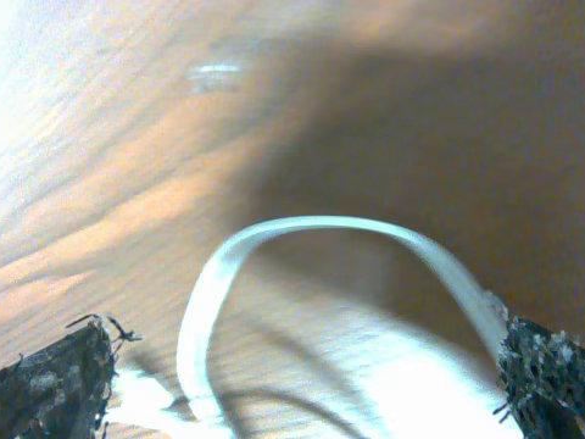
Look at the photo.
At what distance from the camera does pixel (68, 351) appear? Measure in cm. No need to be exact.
8 cm

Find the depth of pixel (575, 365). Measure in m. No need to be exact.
0.07 m

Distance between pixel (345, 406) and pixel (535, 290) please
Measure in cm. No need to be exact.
7 cm

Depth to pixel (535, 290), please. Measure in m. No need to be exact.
0.10 m

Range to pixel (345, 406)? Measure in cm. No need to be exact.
13 cm

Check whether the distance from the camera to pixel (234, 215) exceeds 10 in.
no

